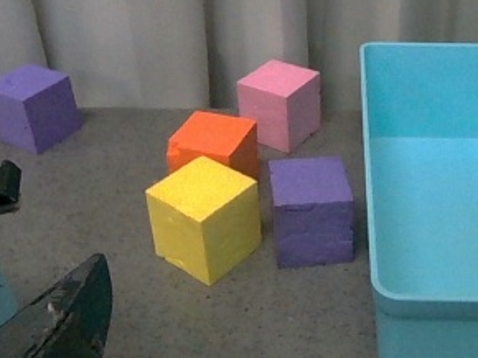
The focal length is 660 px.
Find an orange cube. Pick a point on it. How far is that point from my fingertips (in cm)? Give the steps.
Where the fingertips would meet: pixel (365, 272), depth ≈ 10.0 cm
Orange cube: pixel (211, 142), depth ≈ 54.2 cm
Forward = object depth - fingertip depth = 54.2 - 10.0 = 44.2 cm
Right of the fingertips ≈ -9.2 cm
Down from the fingertips ≈ -0.8 cm
Total distance = √(forward² + right² + down²) = √(44.2² + (-9.2)² + (-0.8)²) = 45.2 cm
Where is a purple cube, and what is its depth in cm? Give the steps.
Position in the image: (313, 210)
Opposite edges: (310, 159), (317, 264)
Apparent span = √((317 - 310)² + (264 - 159)²) = 105 px
True span ≈ 8.1 cm
Depth = focal length · true span / apparent span = 660 · 8.1 / 105 = 50.9 cm
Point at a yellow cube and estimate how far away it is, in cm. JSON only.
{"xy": [201, 218], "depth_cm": 45.7}
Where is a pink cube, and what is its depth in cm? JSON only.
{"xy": [282, 106], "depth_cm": 62.7}
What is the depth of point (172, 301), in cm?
47.4
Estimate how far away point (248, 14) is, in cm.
68.8
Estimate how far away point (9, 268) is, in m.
0.50
